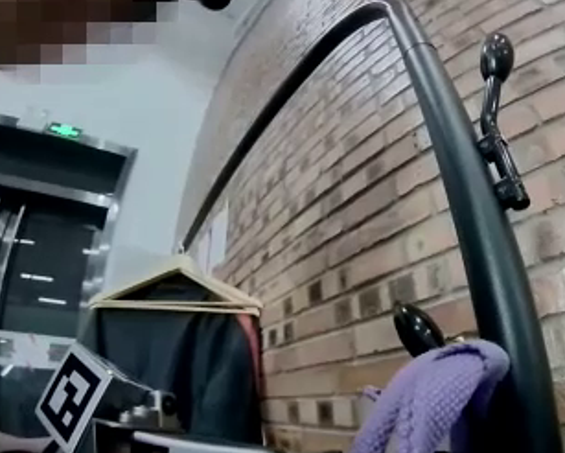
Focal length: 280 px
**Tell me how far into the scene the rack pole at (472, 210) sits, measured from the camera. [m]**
0.100 meters

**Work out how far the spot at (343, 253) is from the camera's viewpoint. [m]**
0.535 meters

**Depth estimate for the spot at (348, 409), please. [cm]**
39.6 centimeters

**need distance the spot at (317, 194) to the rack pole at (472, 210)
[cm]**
59.6 centimeters

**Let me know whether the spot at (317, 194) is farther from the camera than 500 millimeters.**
yes

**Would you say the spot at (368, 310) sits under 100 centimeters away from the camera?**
yes

